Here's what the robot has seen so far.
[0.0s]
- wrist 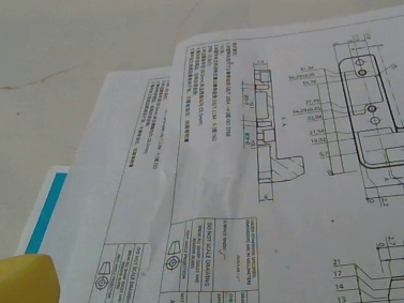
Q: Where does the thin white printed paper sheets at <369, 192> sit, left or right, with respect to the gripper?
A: Right, that's it.
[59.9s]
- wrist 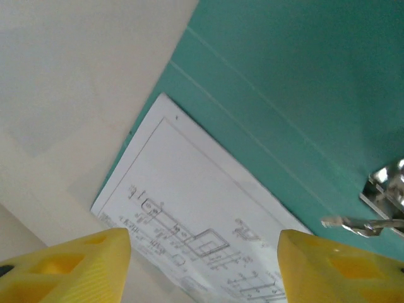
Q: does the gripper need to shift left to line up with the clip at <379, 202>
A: No.
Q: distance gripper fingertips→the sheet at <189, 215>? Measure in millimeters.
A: The fingertips are 110 millimetres from the sheet at <189, 215>.
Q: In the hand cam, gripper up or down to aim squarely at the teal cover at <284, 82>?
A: Go up to aim at the teal cover at <284, 82>.
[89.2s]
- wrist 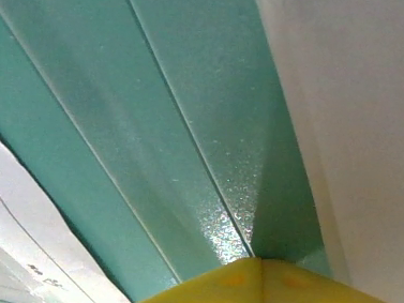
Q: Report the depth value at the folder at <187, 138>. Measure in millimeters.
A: Its depth is about 68 millimetres.
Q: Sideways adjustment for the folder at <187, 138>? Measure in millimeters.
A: Roughly 13 millimetres to the left.
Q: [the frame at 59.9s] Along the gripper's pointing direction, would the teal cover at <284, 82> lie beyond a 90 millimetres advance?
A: No.
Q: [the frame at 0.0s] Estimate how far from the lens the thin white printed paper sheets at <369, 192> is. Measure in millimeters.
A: About 180 millimetres.
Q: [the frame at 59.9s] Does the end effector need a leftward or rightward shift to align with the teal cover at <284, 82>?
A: Looks like right.
